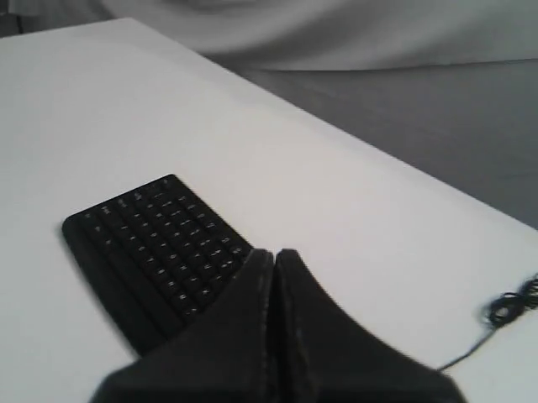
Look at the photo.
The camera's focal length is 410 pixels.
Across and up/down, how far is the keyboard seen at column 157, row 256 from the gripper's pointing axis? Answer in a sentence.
The gripper should go 11.3 centimeters left and 14.5 centimeters down.
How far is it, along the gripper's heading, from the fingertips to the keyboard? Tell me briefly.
27.5 centimeters forward.
